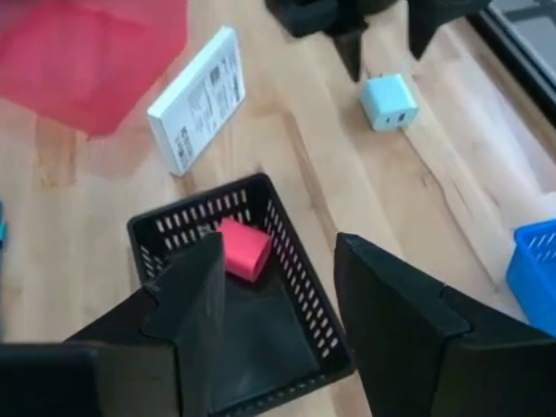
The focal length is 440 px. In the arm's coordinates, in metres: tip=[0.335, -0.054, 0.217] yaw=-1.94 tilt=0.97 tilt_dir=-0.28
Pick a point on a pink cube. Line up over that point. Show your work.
Pink cube: at (244, 249)
Where the gripper would land: (302, 387)
Gap right in the image ≈ -0.038 m
Gap up in the image ≈ 0.099 m
Image right, in the arm's axes = (cos(yaw), sin(yaw)) = (cos(-1.94), sin(-1.94)) = (-0.361, -0.933)
Image up, in the arm's axes = (-sin(yaw), cos(yaw)) = (0.933, -0.361)
Move = gap right * image right + gap up * image up = -0.038 * (-0.361, -0.933) + 0.099 * (0.933, -0.361) = (0.106, 0.000) m
Target = tip + move = (0.335, -0.054) + (0.106, 0.000) = (0.441, -0.054) m
Distance to move = sqrt(0.106^2 + 0.000^2) = 0.106 m
Lined up before the move (within 0.02 m)? 0.106 >= 0.02, so no
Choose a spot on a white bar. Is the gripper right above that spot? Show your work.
White bar: at (198, 101)
Where the gripper would land: (302, 387)
Gap right in the image ≈ -0.076 m
Gap up in the image ≈ 0.228 m
Image right, in the arm's axes = (cos(yaw), sin(yaw)) = (cos(-1.94), sin(-1.94)) = (-0.361, -0.933)
Image up, in the arm's axes = (-sin(yaw), cos(yaw)) = (0.933, -0.361)
Move = gap right * image right + gap up * image up = -0.076 * (-0.361, -0.933) + 0.228 * (0.933, -0.361) = (0.240, -0.011) m
Target = tip + move = (0.335, -0.054) + (0.240, -0.011) = (0.575, -0.065) m
Distance to move = sqrt(0.240^2 + (-0.011)^2) = 0.240 m
Lined up (within 0.02 m)? 0.240 >= 0.02, so no
